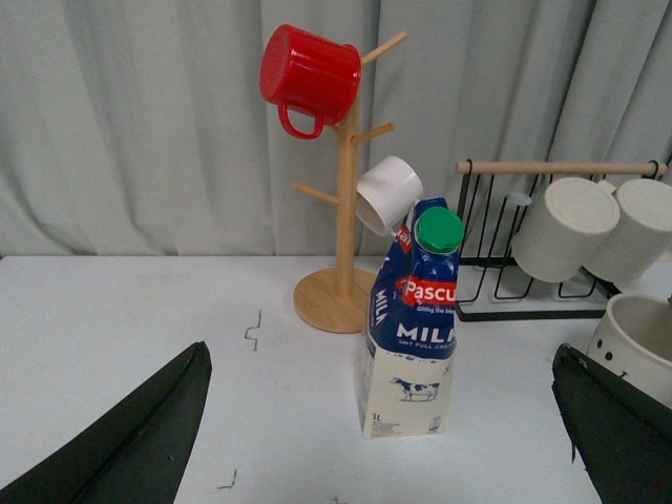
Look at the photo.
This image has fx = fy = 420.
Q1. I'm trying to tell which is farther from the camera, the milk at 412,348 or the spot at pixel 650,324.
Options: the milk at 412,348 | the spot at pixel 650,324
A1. the spot at pixel 650,324

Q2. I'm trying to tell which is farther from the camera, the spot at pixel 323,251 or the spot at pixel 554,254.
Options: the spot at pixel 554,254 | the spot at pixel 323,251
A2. the spot at pixel 323,251

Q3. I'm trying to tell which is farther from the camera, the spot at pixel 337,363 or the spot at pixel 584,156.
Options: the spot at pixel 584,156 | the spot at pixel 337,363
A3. the spot at pixel 584,156

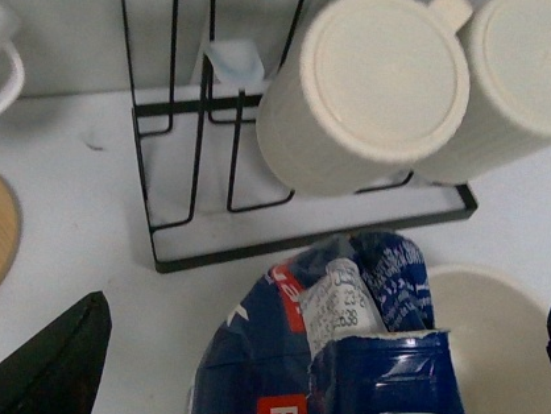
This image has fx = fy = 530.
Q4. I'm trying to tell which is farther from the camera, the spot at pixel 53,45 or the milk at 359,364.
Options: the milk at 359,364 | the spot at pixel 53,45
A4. the spot at pixel 53,45

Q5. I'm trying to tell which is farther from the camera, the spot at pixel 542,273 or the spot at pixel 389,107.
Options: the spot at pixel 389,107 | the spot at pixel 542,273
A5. the spot at pixel 542,273

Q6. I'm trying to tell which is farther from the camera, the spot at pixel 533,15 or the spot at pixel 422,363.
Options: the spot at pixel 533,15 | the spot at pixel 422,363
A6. the spot at pixel 533,15

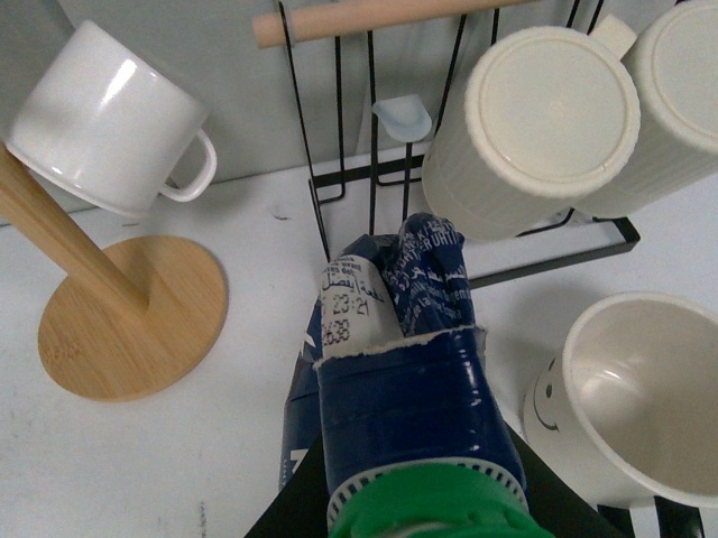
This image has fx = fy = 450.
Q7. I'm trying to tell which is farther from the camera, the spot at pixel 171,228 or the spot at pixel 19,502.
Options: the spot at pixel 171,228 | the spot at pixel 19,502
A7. the spot at pixel 171,228

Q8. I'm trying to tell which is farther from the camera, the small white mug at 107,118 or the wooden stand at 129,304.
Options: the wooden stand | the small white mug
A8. the wooden stand

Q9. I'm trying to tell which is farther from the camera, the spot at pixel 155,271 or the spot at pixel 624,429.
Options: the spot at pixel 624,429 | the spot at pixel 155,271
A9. the spot at pixel 155,271

